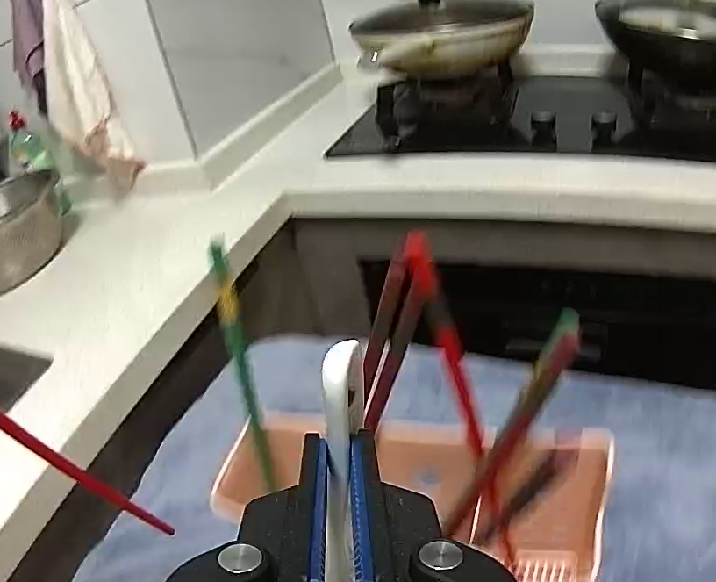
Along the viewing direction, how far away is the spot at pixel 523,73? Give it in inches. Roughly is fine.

41 in

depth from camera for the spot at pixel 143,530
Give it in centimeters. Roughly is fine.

40 cm

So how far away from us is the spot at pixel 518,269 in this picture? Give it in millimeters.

736 mm

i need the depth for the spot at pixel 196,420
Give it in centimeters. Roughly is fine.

51 cm

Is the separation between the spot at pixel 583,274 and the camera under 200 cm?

yes

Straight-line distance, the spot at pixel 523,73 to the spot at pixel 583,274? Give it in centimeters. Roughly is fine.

56 cm

